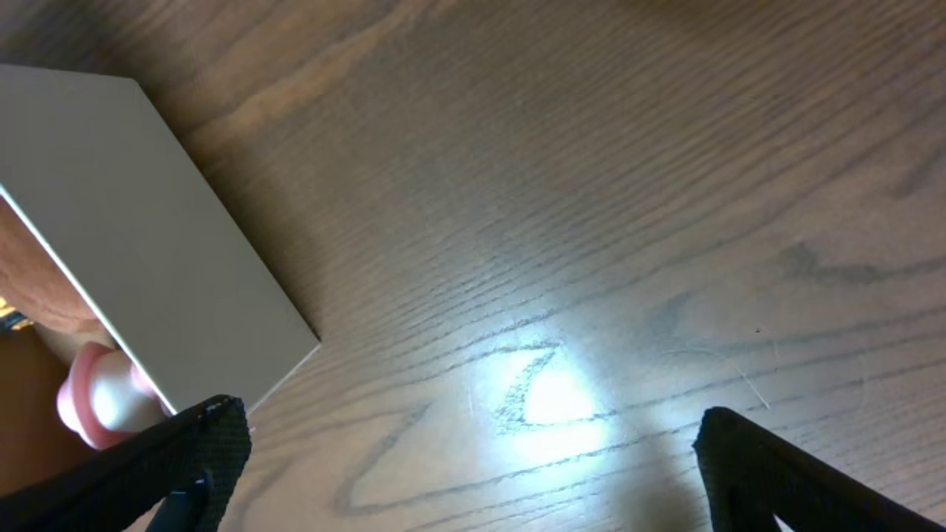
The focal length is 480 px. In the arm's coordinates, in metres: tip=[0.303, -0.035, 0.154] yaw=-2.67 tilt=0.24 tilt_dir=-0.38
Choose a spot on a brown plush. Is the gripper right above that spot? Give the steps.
Brown plush: pixel (37, 290)
Where the gripper would land: (520, 251)
Offset right in the image ≈ -0.220 m
Offset up in the image ≈ -0.011 m
Image right, in the arm's axes = (cos(yaw), sin(yaw)) = (cos(-2.67), sin(-2.67)) = (-0.891, -0.454)
Image up, in the arm's axes = (-sin(yaw), cos(yaw)) = (0.454, -0.891)
Move = offset right × image right + offset up × image up = -0.220 × (-0.891, -0.454) + (-0.011) × (0.454, -0.891) = (0.191, 0.110) m
New position = tip + move = (0.303, -0.035) + (0.191, 0.110) = (0.494, 0.075) m
Length of the move = √(0.191² + 0.110²) = 0.220 m
Lined up (within 0.02 m)? 0.220 ≥ 0.02, so no
